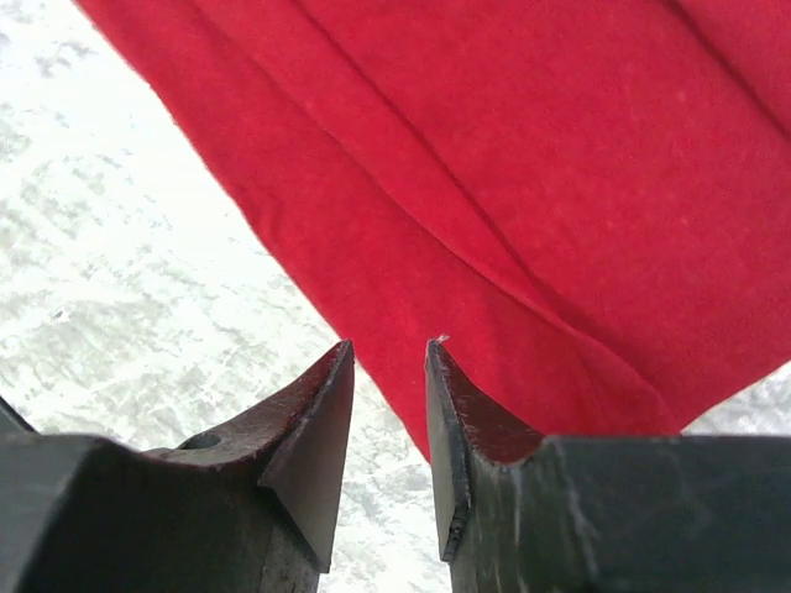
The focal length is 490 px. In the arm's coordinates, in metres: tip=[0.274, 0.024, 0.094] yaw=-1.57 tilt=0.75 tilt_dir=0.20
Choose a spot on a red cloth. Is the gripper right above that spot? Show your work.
Red cloth: pixel (541, 182)
Where the gripper would land: (429, 307)
Gap right in the image ~ 0.049 m
Gap up in the image ~ 0.058 m
Image right, in the arm's axes = (cos(yaw), sin(yaw)) = (cos(-1.57), sin(-1.57)) = (0.001, -1.000)
Image up, in the arm's axes = (-sin(yaw), cos(yaw)) = (1.000, 0.001)
Move = gap right * image right + gap up * image up = 0.049 * (0.001, -1.000) + 0.058 * (1.000, 0.001) = (0.058, -0.049) m
Target = tip + move = (0.274, 0.024) + (0.058, -0.049) = (0.332, -0.025) m
Length of the move = sqrt(0.058**2 + (-0.049)**2) = 0.076 m
Lined up (within 0.02 m)? 0.076 >= 0.02, so no
